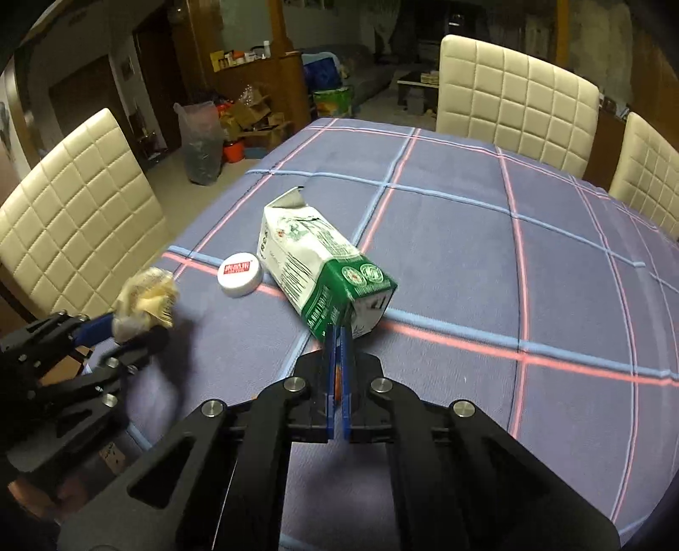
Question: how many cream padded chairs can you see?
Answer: Three cream padded chairs are visible.

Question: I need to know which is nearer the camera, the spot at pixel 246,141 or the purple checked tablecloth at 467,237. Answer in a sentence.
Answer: The purple checked tablecloth at 467,237 sits closer.

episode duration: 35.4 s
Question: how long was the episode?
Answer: 35.4 s

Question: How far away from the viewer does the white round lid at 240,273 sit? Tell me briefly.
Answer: 20.3 centimeters, roughly.

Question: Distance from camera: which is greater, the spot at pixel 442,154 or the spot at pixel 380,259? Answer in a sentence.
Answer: My answer is the spot at pixel 442,154.

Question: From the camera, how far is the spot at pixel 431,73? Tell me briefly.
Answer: Close to 231.3 centimeters.

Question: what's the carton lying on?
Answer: It's lying on the cloth-covered table.

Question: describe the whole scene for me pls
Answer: A gripper is reaching toward a green and white carton lying on a table with a checked cloth, and a second gripper on the left is holding a crumpled pale item. Cream padded chairs stand around the table. Behind it is a cluttered living area with bags and boxes on the floor.

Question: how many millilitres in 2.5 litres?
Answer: 2.5 litres is 2500 millilitres.

